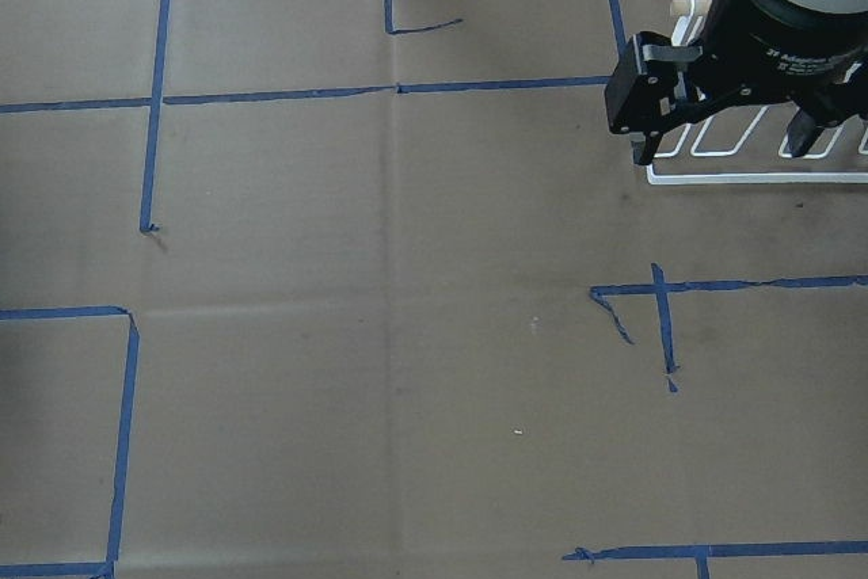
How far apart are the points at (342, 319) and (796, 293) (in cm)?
41.6
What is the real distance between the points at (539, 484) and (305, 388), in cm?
22.2
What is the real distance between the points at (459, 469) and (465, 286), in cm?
17.5
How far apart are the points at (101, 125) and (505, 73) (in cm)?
42.4
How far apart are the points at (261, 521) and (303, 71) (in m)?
0.473
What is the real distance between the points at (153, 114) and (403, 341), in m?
0.367
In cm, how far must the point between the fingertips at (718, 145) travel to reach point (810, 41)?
15.9
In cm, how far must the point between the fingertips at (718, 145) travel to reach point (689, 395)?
31.4
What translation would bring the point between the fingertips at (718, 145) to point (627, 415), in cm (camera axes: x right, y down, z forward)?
1.1, 19.1, 24.9
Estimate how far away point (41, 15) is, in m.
1.051
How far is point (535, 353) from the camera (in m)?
0.853
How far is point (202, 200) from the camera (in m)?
0.943
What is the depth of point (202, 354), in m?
0.872
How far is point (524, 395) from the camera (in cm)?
84.0
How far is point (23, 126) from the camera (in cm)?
99.0
